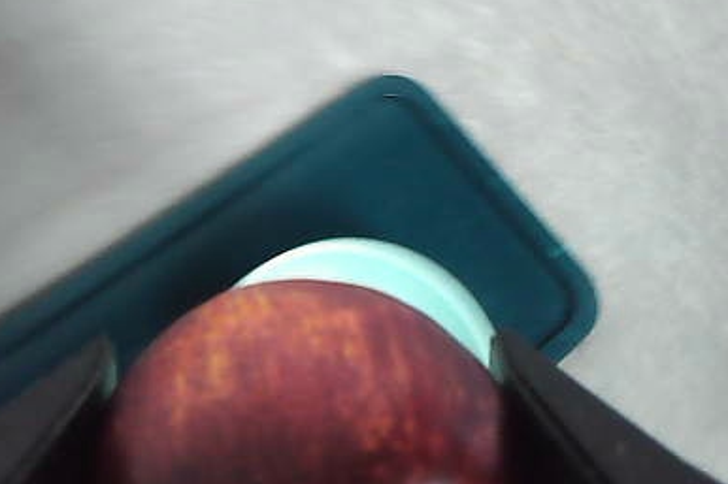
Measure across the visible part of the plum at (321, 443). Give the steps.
Real size ≈ 4.5 cm
Endpoints: (104, 443), (504, 443)
Size in pixels = 504 − 104 = 400 px
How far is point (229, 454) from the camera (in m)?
0.085
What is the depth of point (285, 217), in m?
0.408
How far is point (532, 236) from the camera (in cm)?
42.0
